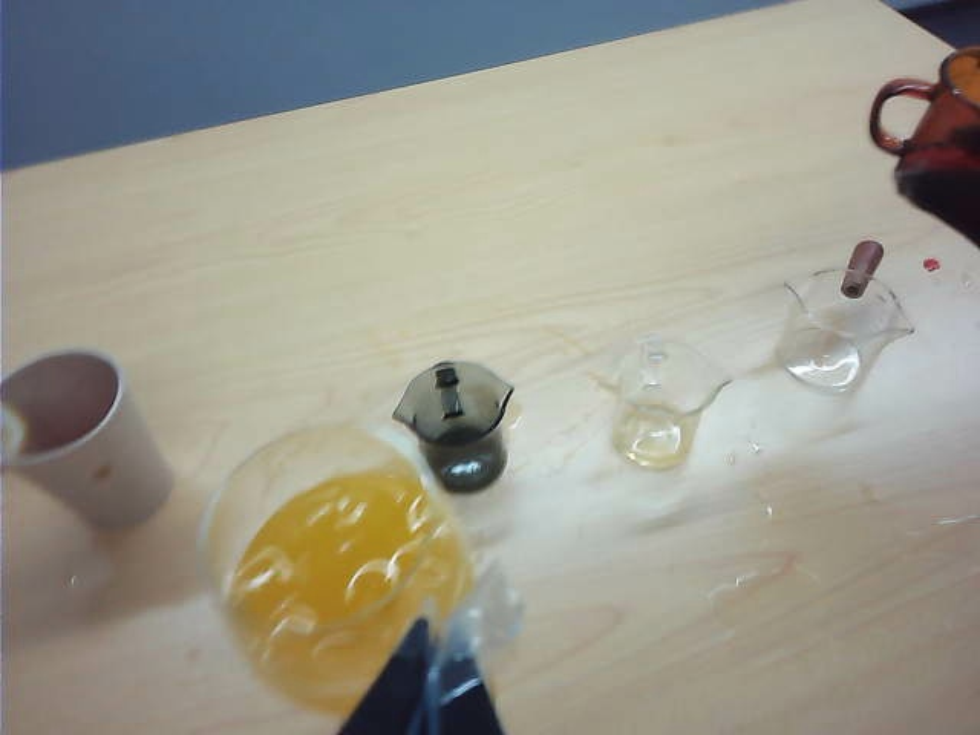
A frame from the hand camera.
[request] Does pointing the jaws straight at the amber cup at [934, 115] require an upward or a downward shift in the gripper camera image? Use a full sentence.
[reply] In the camera picture, the jaws need to travel toward the amber cup at [934, 115] by going up.
[request] gripper to the amber cup at [934, 115]: go left or go right? Use a full sentence.
[reply] Relative to my fingers, the amber cup at [934, 115] is on my right.
[request] With 50 centimeters more along my pointing direction, would I still be short of the amber cup at [934, 115]? Answer yes or no.
[reply] No.
